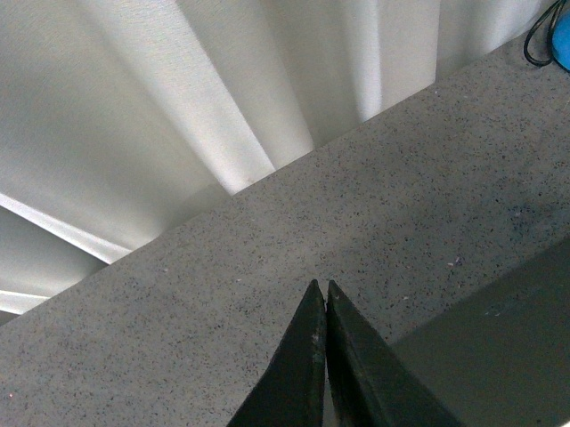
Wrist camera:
[INFO] white curtain pixel: (x=178, y=107)
[INFO] the spot at (x=65, y=292) distance from lens: 41.2 centimetres
[INFO] distance camera to the spot at (x=37, y=266): 37.0 centimetres
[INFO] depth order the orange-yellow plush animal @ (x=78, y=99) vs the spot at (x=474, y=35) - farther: not in the image
